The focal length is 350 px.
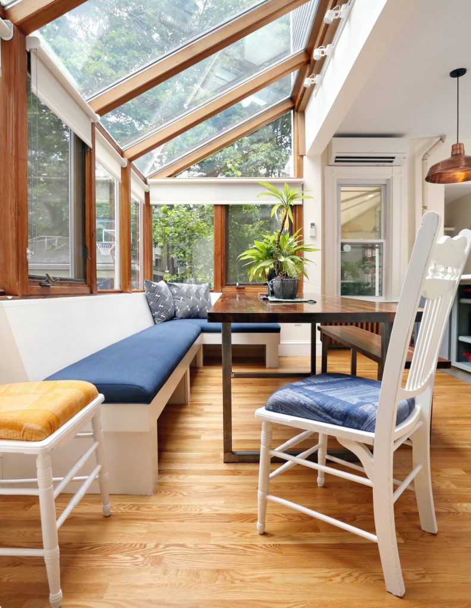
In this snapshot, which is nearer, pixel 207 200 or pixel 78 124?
pixel 78 124

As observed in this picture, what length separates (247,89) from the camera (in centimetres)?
378

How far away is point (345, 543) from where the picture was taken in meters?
1.16

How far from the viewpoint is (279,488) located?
1467mm

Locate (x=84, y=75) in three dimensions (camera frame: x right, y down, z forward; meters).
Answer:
(-1.05, -1.59, 2.40)

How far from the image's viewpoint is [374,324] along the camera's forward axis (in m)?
4.59

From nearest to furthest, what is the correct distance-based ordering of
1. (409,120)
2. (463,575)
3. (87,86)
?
(463,575) → (87,86) → (409,120)

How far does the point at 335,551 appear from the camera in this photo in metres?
1.12

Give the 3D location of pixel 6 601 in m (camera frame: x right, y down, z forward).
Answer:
(-0.62, 0.80, 0.93)

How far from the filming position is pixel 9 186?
1.64 m

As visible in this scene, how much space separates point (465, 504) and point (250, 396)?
157 cm

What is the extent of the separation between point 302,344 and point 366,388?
10.7ft

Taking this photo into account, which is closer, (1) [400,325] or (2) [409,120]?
(1) [400,325]

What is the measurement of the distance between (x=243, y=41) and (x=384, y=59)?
1287mm

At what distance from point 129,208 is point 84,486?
3.07 meters

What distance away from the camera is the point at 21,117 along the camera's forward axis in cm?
168

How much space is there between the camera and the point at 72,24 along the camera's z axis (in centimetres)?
204

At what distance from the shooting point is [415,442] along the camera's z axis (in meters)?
1.17

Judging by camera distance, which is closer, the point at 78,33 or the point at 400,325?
the point at 400,325

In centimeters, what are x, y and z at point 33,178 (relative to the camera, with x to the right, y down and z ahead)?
(-111, -69, 188)

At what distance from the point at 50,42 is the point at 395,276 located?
4.32 metres

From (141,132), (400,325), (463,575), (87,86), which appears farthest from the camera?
(141,132)

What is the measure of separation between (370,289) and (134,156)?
135 inches
